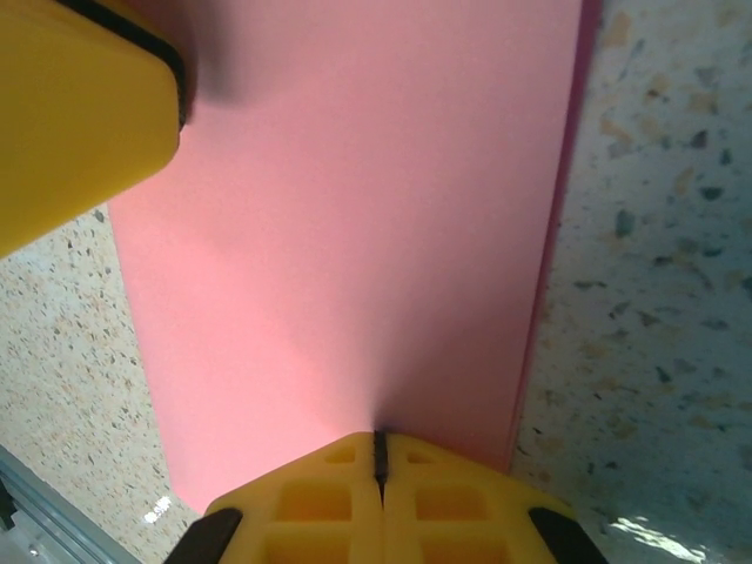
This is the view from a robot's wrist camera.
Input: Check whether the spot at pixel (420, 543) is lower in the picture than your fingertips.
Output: yes
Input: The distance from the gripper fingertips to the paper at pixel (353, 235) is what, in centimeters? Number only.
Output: 4.7
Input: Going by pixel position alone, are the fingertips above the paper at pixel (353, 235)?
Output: no
